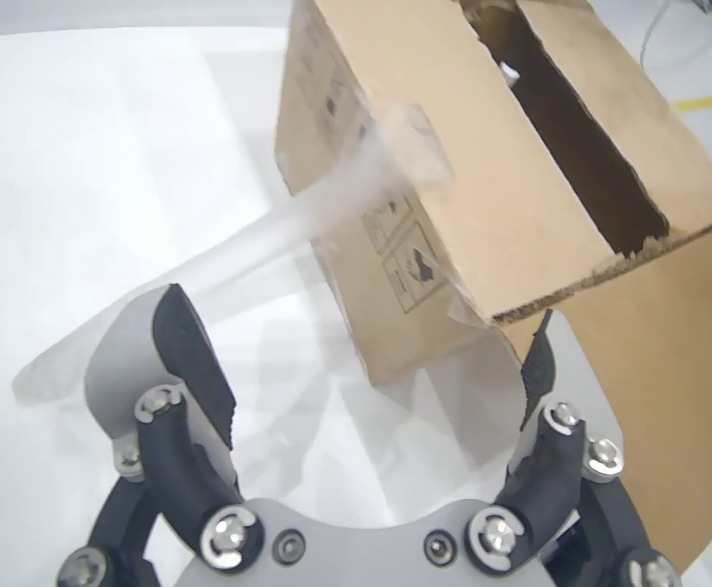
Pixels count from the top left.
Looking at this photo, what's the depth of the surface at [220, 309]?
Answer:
281 millimeters
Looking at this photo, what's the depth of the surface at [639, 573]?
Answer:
59 millimeters
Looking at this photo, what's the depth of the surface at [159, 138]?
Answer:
321 millimeters
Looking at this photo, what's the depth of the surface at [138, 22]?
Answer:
1131 millimeters
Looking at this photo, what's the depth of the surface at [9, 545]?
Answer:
194 millimeters
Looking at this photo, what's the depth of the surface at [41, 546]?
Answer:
198 millimeters
